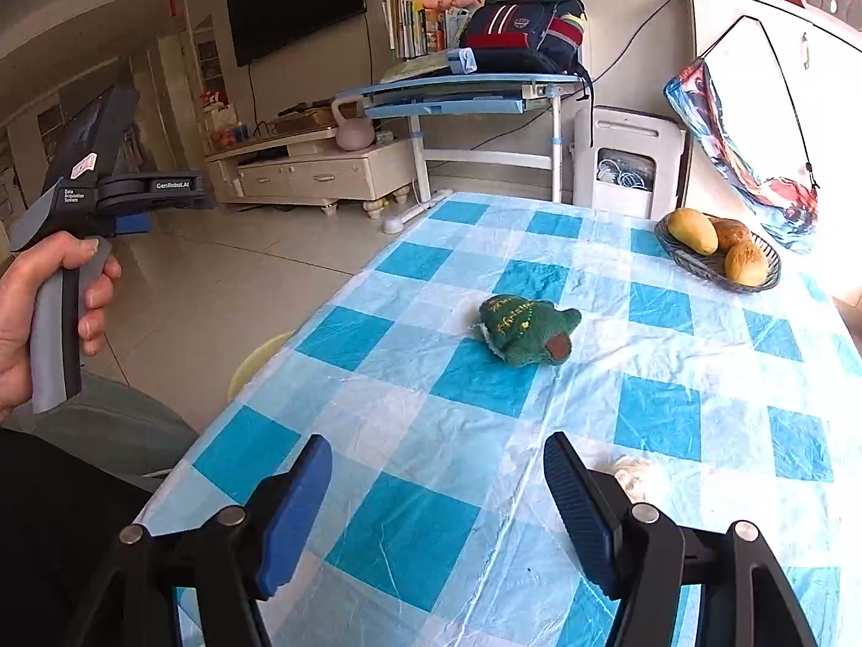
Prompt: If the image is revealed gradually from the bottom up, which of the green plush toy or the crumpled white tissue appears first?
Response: the crumpled white tissue

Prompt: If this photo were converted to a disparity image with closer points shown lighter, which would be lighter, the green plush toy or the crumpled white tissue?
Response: the crumpled white tissue

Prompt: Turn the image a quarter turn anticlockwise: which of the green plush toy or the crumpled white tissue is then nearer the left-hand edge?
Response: the green plush toy

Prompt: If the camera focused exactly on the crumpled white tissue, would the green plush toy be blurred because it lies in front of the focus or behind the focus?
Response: behind the focus

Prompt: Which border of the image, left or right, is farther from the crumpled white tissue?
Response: left

